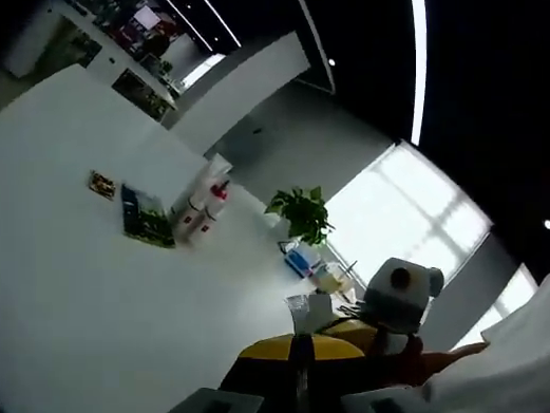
camera-to-potted plant near (301, 213) distance - 1.23 m
Euclidean distance the spot at pixel (315, 226) to the potted plant near (301, 213) - 0.11 m
farther target (the spot at pixel (432, 175), the spot at pixel (200, 377)) - The spot at pixel (432, 175)
lens-to-spot at pixel (278, 107) distance - 3.45 m
the spot at pixel (348, 259) distance from lens - 2.35 m
more distant of the spot at pixel (406, 160) / the spot at pixel (455, 213) - The spot at pixel (406, 160)
